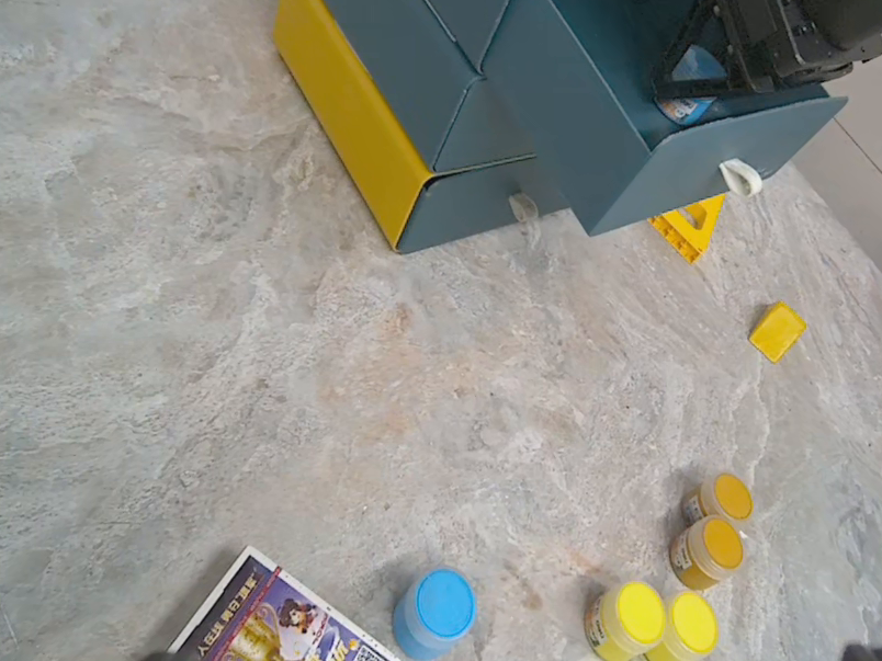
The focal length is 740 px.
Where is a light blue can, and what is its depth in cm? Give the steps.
Pixel: (433, 615)
Opposite edges: (401, 647), (467, 581)
Apparent span = sqrt((467 - 401)**2 + (647 - 581)**2) = 93 px
Physical span ~ 4.1 cm
Distance = focal length * physical span / apparent span = 740 * 4.1 / 93 = 32.6 cm
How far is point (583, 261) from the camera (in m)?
0.551
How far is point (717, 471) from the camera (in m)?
0.492
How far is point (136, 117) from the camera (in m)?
0.454
